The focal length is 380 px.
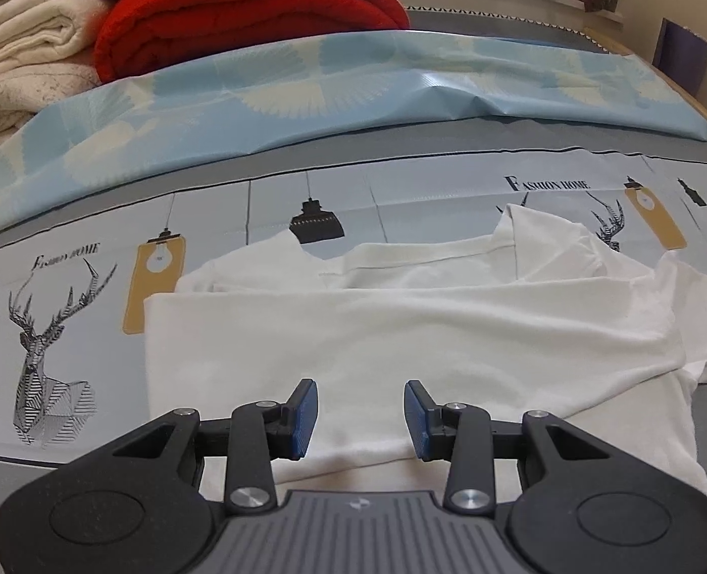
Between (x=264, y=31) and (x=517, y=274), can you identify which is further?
(x=264, y=31)

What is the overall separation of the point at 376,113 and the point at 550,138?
0.264 meters

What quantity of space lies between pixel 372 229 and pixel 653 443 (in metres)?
0.335

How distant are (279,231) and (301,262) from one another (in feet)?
0.196

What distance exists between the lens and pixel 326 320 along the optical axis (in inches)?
11.33

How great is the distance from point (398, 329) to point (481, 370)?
0.236ft

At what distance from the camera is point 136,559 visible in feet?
0.128

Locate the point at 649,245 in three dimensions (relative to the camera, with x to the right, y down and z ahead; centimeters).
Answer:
(36.5, -5.5, 35.7)

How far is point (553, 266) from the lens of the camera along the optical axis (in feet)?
1.072

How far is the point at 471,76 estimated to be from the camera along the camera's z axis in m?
0.546

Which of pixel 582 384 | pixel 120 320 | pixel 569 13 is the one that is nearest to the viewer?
pixel 582 384

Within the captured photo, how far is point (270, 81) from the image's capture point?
539 mm

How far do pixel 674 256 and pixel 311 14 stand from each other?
0.650 metres

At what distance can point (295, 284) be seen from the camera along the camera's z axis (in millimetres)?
322

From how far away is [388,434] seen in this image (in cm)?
24.4

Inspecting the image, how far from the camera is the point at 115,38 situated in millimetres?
435

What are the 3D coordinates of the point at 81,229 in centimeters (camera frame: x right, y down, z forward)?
(-35.7, -7.8, 39.6)

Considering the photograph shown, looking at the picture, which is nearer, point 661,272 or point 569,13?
point 661,272

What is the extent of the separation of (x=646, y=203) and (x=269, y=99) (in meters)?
0.565

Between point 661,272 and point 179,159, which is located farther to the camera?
point 179,159

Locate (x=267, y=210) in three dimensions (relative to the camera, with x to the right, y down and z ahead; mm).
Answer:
(-93, -83, 396)

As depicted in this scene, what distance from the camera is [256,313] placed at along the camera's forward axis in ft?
0.951

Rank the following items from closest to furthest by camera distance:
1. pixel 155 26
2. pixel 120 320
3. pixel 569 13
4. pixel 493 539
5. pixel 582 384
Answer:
pixel 493 539
pixel 582 384
pixel 120 320
pixel 155 26
pixel 569 13
